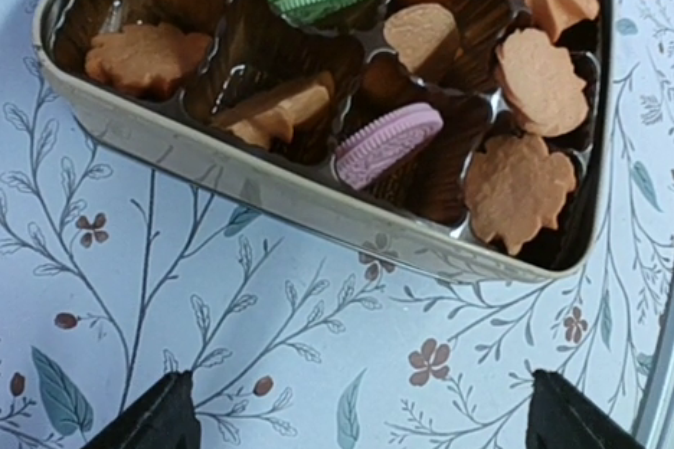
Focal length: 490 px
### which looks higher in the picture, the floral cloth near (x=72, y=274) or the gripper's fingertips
the floral cloth near (x=72, y=274)

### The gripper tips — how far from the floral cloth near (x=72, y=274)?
110mm

